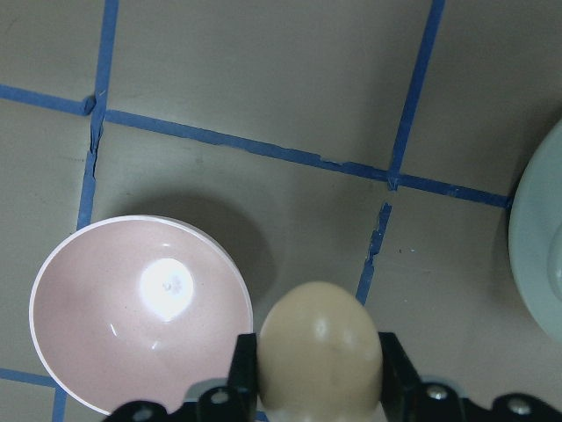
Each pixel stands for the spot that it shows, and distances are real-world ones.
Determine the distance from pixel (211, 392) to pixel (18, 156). 0.293 m.
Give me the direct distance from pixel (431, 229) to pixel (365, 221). 0.057 m.
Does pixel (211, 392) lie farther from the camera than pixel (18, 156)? No.
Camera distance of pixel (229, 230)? 0.338 m.
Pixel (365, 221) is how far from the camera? 0.342 m.
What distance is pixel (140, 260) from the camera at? 0.330 m.
